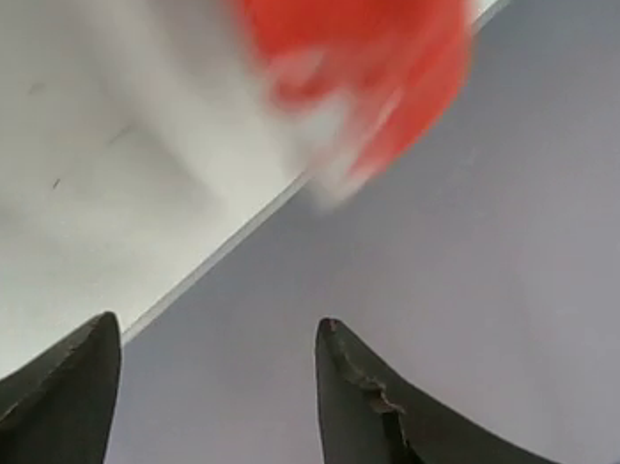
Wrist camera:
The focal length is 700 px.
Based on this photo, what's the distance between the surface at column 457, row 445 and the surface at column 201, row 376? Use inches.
6.1

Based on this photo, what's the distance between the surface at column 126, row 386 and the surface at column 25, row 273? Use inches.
3.0

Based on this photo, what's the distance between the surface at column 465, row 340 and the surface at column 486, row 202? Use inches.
1.7

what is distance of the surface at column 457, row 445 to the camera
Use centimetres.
8.1

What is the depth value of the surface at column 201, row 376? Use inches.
8.9

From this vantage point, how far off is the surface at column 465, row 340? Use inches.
7.9

